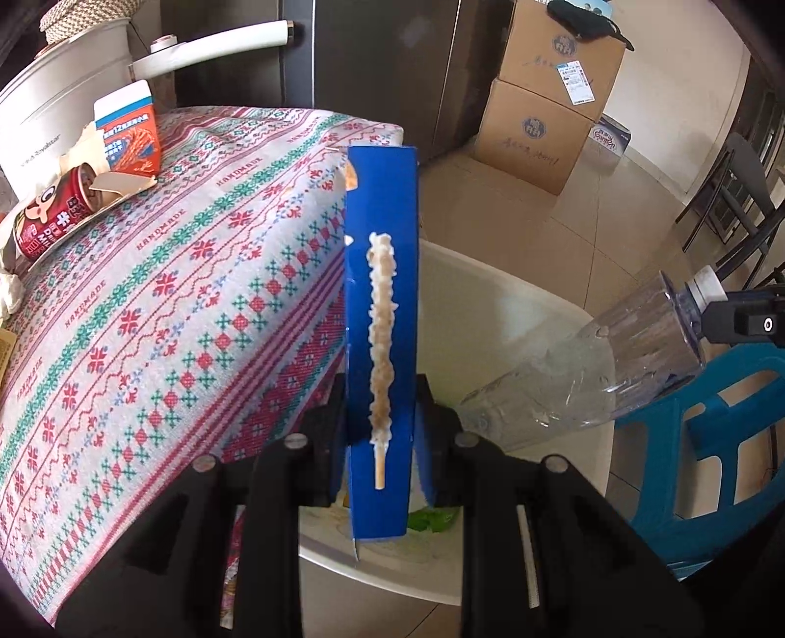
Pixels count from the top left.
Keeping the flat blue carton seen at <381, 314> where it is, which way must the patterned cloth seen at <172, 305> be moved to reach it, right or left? Right.
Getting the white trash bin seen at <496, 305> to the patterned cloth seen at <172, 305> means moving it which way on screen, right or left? Left.
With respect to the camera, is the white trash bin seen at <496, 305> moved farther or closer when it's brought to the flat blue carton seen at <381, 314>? Closer.
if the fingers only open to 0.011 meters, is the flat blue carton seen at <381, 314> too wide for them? Yes.
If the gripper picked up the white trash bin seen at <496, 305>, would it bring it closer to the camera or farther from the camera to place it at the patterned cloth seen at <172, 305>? Closer.
